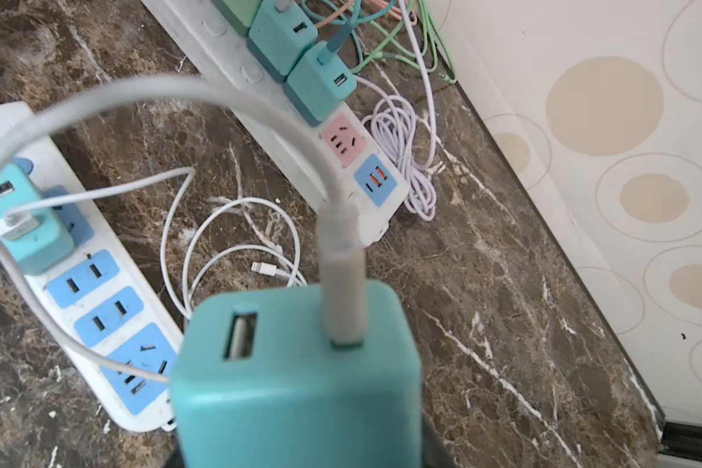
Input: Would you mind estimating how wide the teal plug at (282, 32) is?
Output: Measured across, the teal plug at (282, 32) comes to 4.3 cm.
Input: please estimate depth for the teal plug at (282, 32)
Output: The camera is separated from the teal plug at (282, 32) by 26.8 cm.
